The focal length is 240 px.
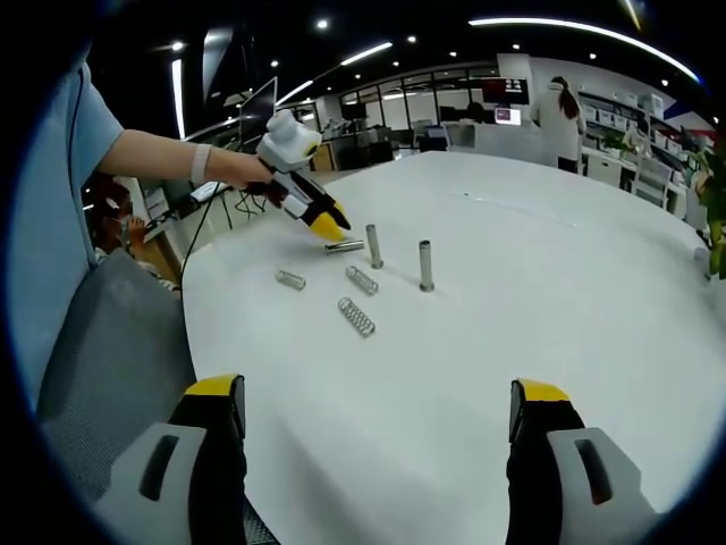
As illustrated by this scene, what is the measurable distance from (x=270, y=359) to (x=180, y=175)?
0.963 ft

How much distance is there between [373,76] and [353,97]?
2.552 feet

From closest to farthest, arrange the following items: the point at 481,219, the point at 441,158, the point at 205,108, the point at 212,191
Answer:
the point at 481,219, the point at 212,191, the point at 441,158, the point at 205,108

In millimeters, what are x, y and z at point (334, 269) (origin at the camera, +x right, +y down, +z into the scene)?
(-53, -11, 332)

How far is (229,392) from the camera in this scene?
77 millimetres

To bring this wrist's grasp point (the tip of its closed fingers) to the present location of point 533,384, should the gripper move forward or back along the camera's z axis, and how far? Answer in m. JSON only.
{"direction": "back", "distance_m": 0.043}

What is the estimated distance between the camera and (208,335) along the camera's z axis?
0.259 meters

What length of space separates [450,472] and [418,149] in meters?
5.526

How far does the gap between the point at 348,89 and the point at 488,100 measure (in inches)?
156.89

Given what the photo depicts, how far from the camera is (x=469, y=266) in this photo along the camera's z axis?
288 millimetres

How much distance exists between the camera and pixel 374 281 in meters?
0.296

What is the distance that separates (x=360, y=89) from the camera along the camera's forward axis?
4683 millimetres

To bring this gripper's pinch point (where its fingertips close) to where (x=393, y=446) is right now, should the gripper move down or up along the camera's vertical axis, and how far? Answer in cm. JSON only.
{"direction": "down", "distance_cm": 5.7}

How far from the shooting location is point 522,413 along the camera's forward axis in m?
0.069

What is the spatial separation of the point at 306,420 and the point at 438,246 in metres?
0.277

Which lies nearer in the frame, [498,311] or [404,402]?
[404,402]

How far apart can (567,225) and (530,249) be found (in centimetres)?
15.3

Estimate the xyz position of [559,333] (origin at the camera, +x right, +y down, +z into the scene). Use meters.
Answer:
(0.183, 0.055, 0.178)

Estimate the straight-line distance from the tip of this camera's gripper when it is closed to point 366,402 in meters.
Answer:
0.059

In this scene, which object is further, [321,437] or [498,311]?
[498,311]

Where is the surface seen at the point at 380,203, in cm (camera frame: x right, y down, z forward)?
(1.8, -16.5, 52.2)

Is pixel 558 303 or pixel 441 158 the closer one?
pixel 558 303

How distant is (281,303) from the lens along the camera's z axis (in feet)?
0.949

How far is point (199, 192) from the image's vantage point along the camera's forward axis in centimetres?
55.8

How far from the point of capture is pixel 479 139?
3.215ft

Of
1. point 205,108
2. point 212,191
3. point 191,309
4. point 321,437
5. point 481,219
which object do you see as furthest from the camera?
point 205,108

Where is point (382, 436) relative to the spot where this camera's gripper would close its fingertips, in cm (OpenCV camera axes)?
(0.3, 5.3, 2.0)
